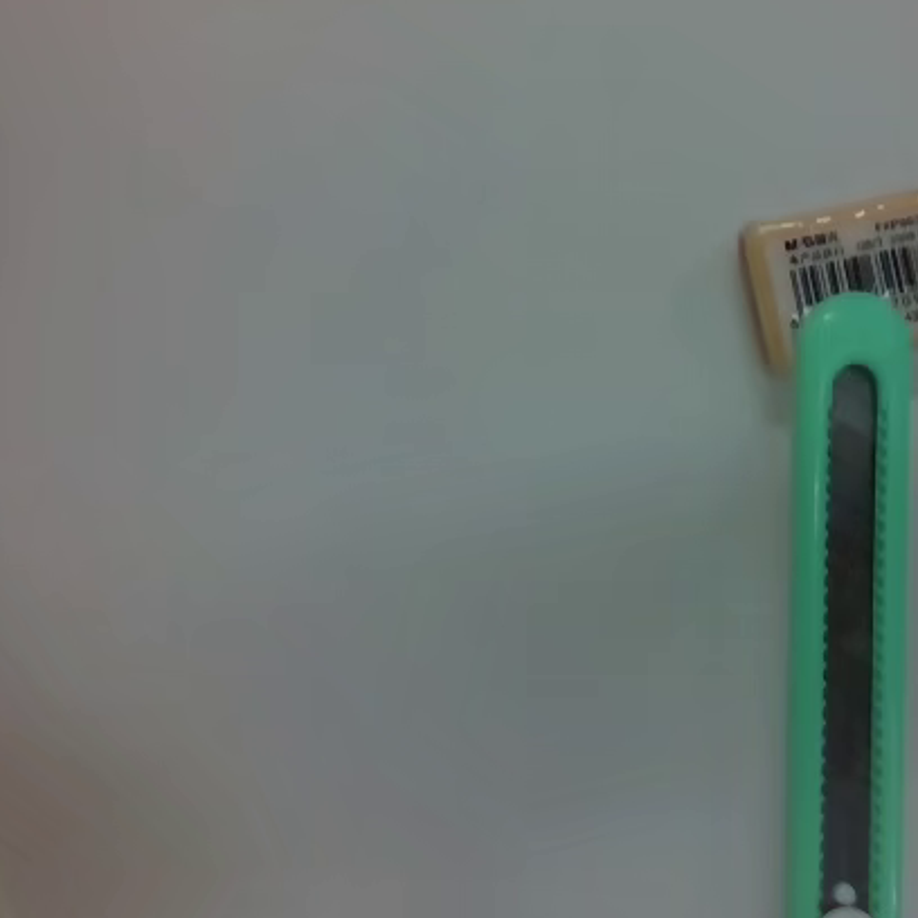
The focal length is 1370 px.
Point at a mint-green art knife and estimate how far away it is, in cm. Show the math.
Location: (853, 345)
Edge pixels: (793, 616), (904, 619)
Apparent span = sqrt((904 - 793)^2 + (619 - 616)^2) = 111 px
Physical span ≈ 1.7 cm
Depth = focal length * physical span / apparent span = 1370 * 1.7 / 111 = 21.0 cm
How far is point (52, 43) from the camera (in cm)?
23.1
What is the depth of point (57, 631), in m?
0.226
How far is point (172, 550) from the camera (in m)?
0.225
